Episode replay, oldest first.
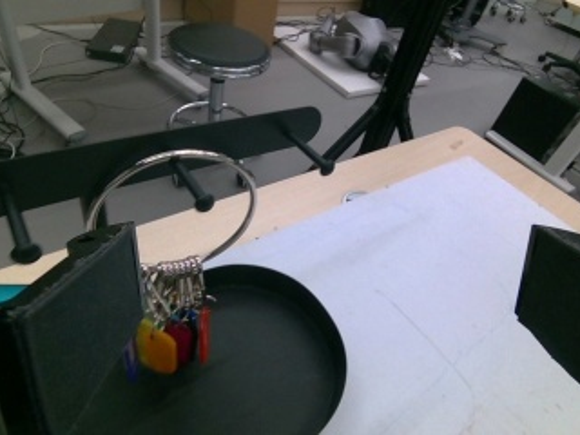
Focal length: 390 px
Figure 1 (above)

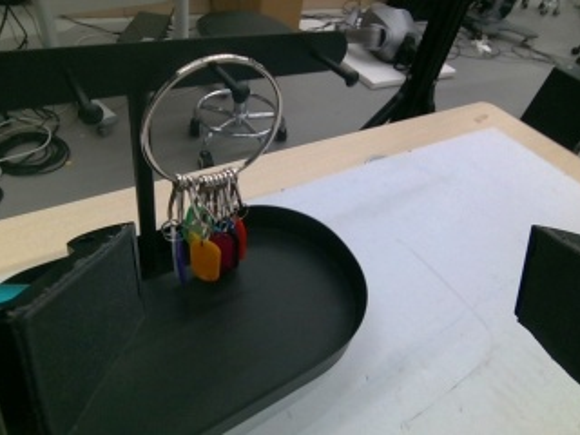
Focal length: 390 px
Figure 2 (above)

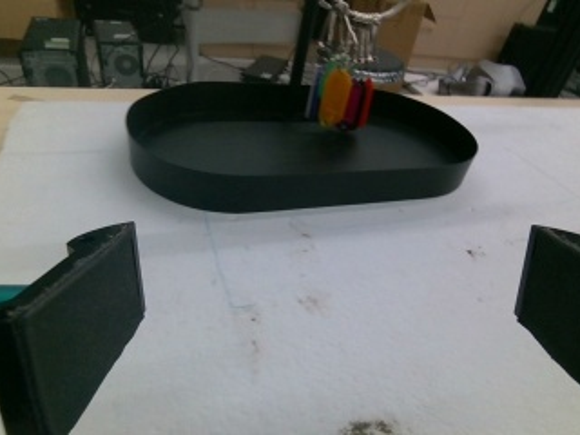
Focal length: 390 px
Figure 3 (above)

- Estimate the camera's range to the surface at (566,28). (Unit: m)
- 1.222 m
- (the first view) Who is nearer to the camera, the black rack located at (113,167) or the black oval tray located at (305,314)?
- The black rack
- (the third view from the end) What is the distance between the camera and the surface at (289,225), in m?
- 0.432 m
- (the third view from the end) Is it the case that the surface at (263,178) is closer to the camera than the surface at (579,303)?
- No
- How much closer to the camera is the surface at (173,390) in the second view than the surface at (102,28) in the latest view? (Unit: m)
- 1.313 m
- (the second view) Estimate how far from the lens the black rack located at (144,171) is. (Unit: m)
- 0.249 m
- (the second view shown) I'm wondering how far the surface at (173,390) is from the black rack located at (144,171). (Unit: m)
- 0.146 m
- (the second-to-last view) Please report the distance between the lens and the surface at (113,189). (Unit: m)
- 1.286 m
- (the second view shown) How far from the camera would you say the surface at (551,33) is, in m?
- 3.542 m
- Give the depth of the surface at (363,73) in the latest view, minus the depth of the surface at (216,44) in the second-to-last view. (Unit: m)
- 0.140 m
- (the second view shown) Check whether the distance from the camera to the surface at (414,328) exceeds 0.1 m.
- Yes
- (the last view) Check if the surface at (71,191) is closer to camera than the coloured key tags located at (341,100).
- Yes
